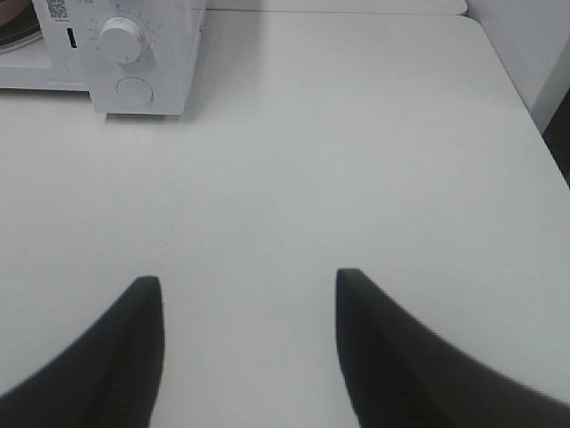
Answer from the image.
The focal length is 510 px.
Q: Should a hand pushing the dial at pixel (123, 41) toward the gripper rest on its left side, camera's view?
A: yes
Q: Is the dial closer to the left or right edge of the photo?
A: left
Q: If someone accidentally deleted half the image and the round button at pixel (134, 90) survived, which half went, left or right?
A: right
